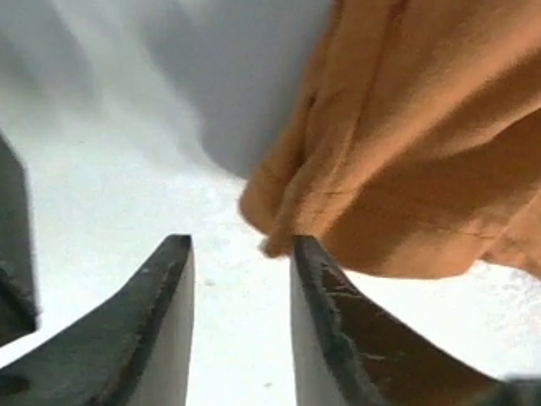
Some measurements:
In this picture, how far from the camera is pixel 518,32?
About 143 millimeters.
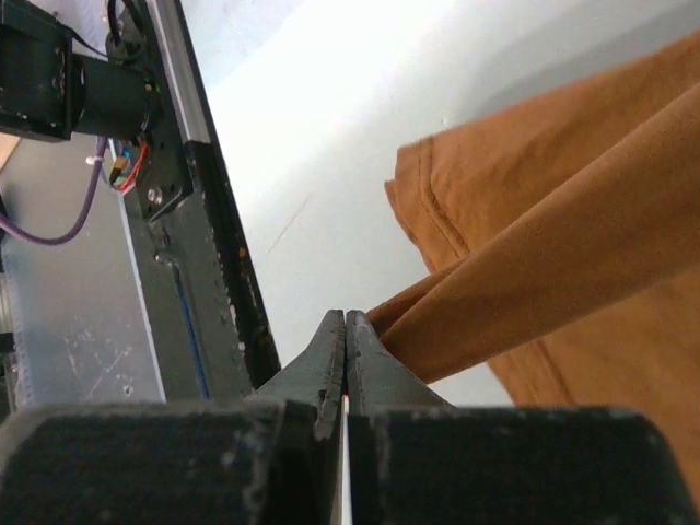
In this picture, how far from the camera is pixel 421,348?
About 134 millimeters.
